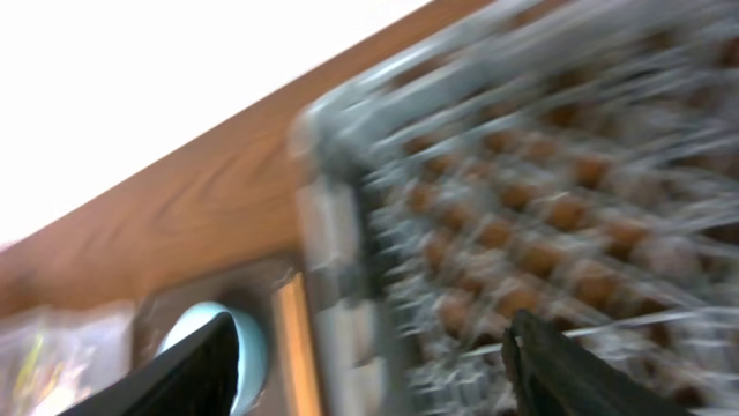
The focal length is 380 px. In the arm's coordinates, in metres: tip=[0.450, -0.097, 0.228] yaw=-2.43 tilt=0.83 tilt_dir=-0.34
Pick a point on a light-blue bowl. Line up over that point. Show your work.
Light-blue bowl: pixel (255, 368)
Where the gripper would land: (508, 322)
Error right in the image ≈ -0.247 m
Error up in the image ≈ -0.051 m
Image right, in the arm's axes = (cos(yaw), sin(yaw)) = (cos(-2.43), sin(-2.43)) = (-0.757, -0.653)
Image up, in the arm's axes = (-sin(yaw), cos(yaw)) = (0.653, -0.757)
Move = error right × image right + error up × image up = -0.247 × (-0.757, -0.653) + (-0.051) × (0.653, -0.757) = (0.154, 0.200) m
Goal = tip + move = (0.450, -0.097) + (0.154, 0.200) = (0.604, 0.103) m
Distance to move = √(0.154² + 0.200²) = 0.252 m
Lined up already (within 0.02 m)? 0.252 ≥ 0.02, so no
